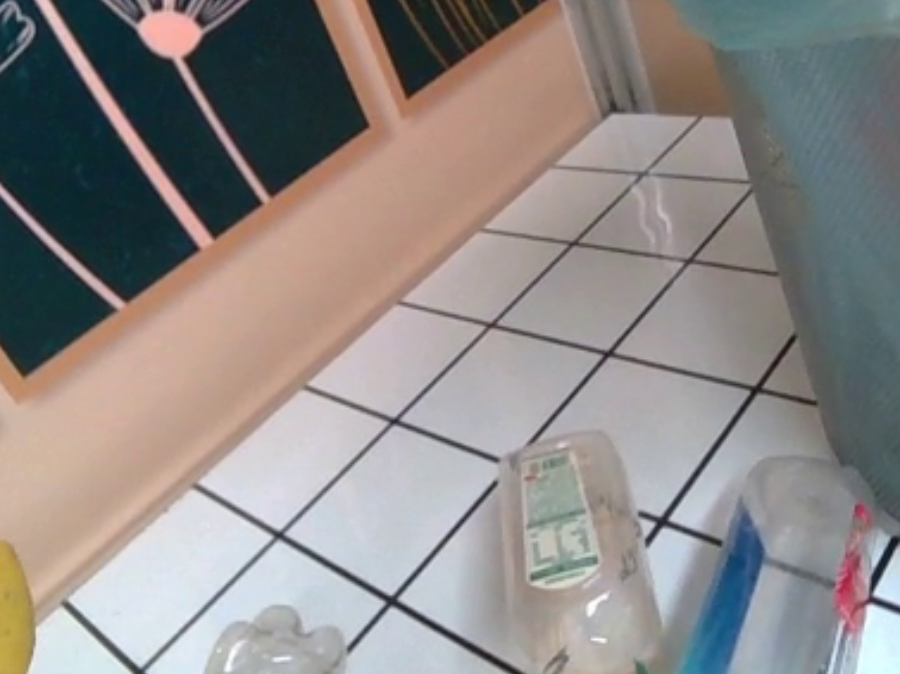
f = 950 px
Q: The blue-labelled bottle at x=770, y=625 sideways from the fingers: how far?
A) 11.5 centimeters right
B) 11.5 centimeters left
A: A)
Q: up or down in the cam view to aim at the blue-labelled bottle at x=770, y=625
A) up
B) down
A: B)
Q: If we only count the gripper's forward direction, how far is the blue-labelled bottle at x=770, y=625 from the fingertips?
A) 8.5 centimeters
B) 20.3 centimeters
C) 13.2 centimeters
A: B)
